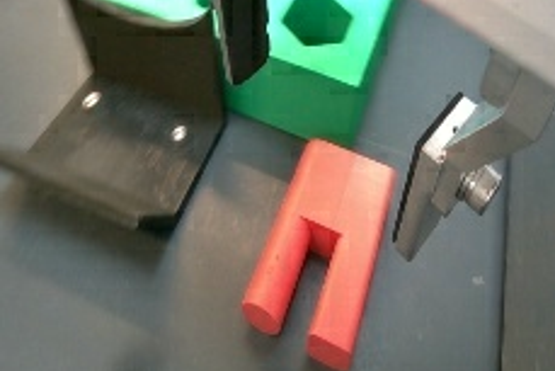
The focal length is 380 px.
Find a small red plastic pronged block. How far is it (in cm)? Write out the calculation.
Pixel: (338, 202)
Edges: (272, 232), (371, 272)
Size in pixels = √((371 - 272)² + (272 - 232)²) = 107 px
Real size ≈ 5.9 cm
Distance = focal length · real size / size in pixels = 380 · 5.9 / 107 = 21.0 cm
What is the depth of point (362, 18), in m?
0.28
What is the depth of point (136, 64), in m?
0.28
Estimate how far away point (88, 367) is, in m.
0.20
